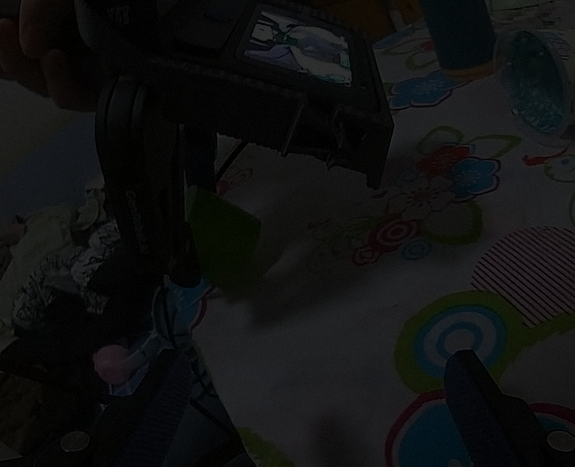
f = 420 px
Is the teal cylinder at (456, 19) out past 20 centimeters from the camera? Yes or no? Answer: yes
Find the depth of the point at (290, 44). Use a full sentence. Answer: The point at (290, 44) has a depth from the camera of 14.6 centimeters.
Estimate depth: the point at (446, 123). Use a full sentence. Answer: The camera is separated from the point at (446, 123) by 29.2 centimeters.
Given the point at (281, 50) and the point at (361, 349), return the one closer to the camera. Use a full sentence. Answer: In the depth comparison of the point at (281, 50) and the point at (361, 349), the closer one is the point at (281, 50).
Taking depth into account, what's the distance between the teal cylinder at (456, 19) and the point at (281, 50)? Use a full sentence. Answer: The Euclidean distance from the teal cylinder at (456, 19) to the point at (281, 50) measures 24.8 centimeters.
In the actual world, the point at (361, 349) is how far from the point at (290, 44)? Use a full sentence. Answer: The distance separating the point at (361, 349) and the point at (290, 44) is roughly 12.9 centimeters.
